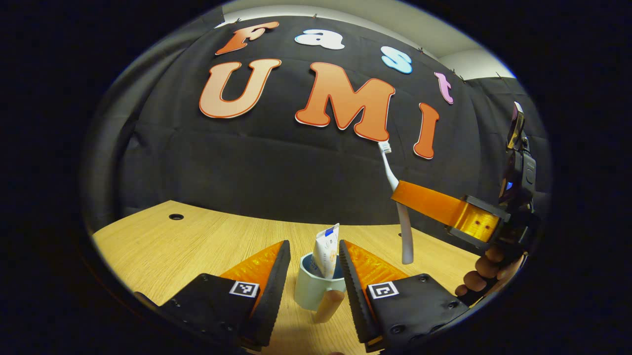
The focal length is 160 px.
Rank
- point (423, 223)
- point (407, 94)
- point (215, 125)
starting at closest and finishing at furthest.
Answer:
point (215, 125) → point (407, 94) → point (423, 223)

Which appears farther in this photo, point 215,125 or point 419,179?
point 419,179

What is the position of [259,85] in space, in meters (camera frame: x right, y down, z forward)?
(-0.220, -0.437, 0.497)

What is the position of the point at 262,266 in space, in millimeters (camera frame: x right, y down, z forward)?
(-37, 70, 93)

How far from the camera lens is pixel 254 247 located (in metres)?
0.35

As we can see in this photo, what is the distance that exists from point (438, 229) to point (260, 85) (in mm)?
1319

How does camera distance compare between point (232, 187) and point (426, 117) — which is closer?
point (232, 187)

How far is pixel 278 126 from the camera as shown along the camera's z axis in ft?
1.78

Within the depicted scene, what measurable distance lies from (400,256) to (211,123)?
86.0cm

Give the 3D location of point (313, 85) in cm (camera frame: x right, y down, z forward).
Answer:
(-0.7, -44.3, 53.4)

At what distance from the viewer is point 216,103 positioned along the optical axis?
0.48 meters

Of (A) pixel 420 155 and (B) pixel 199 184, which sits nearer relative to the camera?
(B) pixel 199 184

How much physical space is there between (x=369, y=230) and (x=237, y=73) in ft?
3.14

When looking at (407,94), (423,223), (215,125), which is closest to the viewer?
(215,125)

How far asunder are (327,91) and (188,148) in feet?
2.07

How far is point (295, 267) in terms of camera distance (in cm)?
30.8

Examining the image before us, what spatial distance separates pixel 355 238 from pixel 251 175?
0.46 metres

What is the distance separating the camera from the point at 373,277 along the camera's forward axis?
77 millimetres

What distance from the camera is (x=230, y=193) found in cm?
54.9

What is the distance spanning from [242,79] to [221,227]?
653 millimetres

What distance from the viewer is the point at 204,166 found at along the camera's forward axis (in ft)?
1.68

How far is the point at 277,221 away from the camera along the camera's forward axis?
57.7 cm

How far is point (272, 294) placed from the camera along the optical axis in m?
0.07
